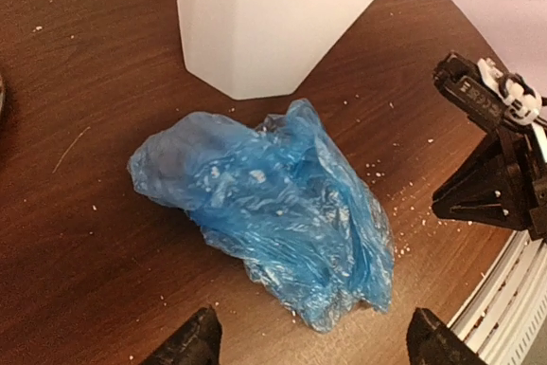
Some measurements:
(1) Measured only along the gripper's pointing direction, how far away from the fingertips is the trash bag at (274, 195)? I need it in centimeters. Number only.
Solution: 13.0
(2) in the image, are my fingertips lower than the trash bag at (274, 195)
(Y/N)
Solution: Y
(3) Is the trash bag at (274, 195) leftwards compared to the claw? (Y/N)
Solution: Y
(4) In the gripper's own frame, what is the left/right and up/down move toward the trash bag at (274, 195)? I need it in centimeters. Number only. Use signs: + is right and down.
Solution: (-2.8, 2.7)
